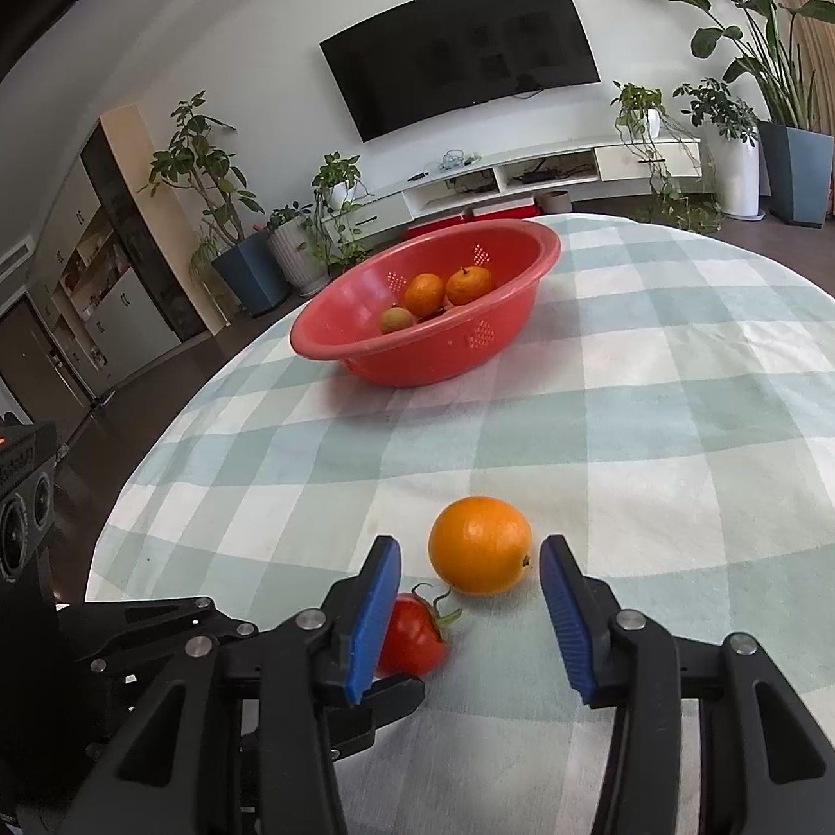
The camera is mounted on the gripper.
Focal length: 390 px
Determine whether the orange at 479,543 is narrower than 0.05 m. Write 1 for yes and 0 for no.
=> 1
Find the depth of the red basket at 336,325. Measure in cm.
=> 28.9 cm
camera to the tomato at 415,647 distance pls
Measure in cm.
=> 11.6 cm
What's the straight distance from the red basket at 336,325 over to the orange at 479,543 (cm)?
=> 23.1 cm
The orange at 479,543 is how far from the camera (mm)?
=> 128 mm
